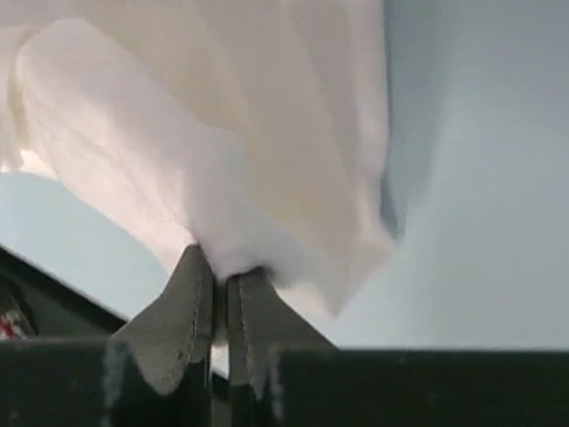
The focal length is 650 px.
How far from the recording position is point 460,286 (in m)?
0.250

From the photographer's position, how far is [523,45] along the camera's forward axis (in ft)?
0.559

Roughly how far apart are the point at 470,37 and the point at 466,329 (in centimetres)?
12.9

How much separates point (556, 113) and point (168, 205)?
0.106 m

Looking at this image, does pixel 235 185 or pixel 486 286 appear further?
pixel 486 286

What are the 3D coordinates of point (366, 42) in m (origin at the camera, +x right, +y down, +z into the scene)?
(0.024, -0.052, 0.198)

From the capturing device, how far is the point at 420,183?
0.224 m

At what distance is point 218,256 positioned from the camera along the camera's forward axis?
0.149m

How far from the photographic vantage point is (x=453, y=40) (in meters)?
0.179

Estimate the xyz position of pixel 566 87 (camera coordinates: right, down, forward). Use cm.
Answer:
(7.2, -3.3, 17.2)

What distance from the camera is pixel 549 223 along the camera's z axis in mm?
207

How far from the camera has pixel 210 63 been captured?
22.8 centimetres

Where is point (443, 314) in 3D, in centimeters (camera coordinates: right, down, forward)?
(6.0, 3.9, 26.5)

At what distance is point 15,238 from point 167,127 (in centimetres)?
39.2

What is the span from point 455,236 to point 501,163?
0.132 ft

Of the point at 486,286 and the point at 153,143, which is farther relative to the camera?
the point at 486,286

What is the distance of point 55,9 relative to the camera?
25.1cm

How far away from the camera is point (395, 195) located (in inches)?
9.24

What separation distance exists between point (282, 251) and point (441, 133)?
7.3 centimetres

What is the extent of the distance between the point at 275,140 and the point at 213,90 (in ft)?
0.094

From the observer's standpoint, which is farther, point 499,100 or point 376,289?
point 376,289
